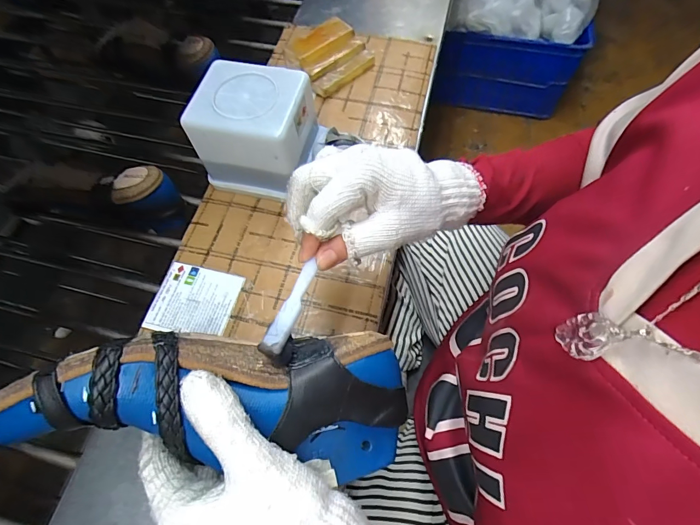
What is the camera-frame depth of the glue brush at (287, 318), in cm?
24.6
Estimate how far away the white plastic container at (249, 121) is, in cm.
41.4
